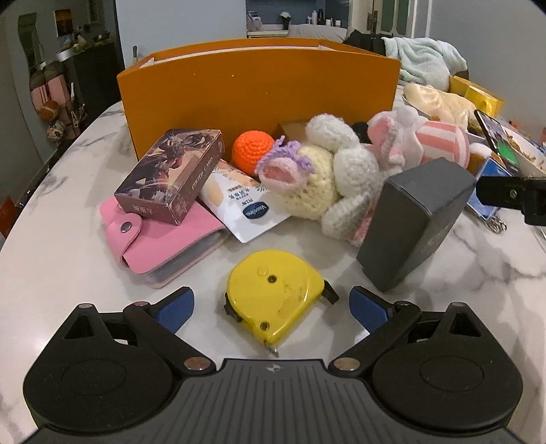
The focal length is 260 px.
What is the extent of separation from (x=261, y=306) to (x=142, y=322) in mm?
67

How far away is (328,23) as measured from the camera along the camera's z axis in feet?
5.17

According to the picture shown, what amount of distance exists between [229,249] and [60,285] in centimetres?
15.0

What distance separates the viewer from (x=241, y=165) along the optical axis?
0.691 ft

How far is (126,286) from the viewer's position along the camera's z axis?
15.7 cm

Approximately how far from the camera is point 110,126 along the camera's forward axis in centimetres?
37.6

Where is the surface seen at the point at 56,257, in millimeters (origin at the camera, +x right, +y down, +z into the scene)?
(-201, 26, 171)

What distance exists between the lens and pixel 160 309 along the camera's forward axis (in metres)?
0.10

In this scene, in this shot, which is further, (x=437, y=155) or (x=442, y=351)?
(x=437, y=155)

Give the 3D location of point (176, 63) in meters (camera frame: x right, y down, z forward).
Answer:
(-0.083, -0.142, 0.173)

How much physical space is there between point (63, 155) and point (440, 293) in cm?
53.4

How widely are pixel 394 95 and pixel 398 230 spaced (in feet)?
0.68

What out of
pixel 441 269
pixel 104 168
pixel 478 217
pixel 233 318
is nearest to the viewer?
pixel 233 318

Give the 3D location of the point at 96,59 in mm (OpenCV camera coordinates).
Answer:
(-2076, -1987, 1939)

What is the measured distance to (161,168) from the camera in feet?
0.57

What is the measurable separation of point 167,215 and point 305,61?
18.0 cm

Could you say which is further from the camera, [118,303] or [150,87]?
[150,87]

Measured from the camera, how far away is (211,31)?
1327 millimetres

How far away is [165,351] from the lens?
0.06 metres

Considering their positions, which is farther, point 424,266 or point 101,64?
point 101,64

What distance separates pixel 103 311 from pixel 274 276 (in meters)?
0.12

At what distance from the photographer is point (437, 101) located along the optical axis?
312 mm

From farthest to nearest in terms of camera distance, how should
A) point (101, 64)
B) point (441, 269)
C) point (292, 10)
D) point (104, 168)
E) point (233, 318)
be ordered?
point (101, 64)
point (292, 10)
point (104, 168)
point (441, 269)
point (233, 318)
